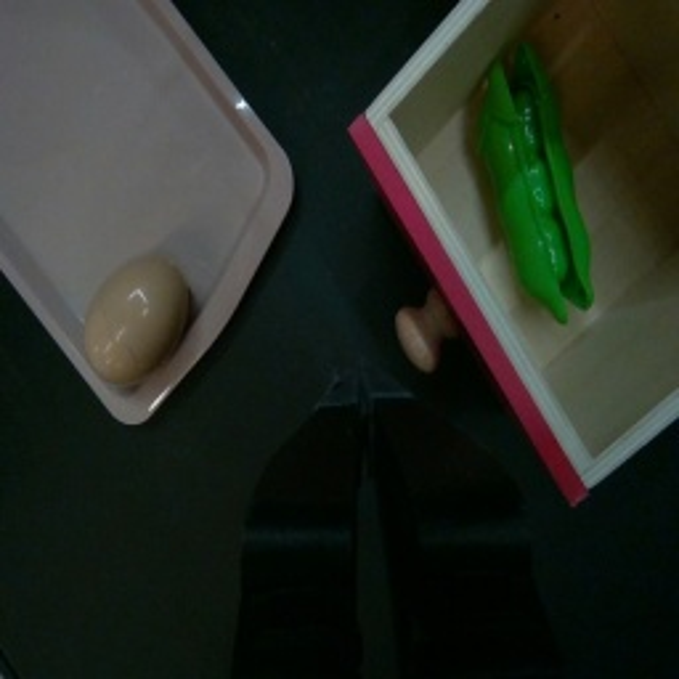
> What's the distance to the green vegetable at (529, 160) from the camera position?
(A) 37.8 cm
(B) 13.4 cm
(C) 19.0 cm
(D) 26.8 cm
(C) 19.0 cm
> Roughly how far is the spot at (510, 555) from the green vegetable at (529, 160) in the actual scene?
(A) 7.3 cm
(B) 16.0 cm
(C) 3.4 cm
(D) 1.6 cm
(B) 16.0 cm
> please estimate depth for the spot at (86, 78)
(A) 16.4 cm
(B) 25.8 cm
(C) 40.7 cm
(B) 25.8 cm
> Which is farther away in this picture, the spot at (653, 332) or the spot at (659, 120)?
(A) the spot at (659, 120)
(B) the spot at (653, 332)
(A) the spot at (659, 120)
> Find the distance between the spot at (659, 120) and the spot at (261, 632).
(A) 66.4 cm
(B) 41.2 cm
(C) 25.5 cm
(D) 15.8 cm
(C) 25.5 cm
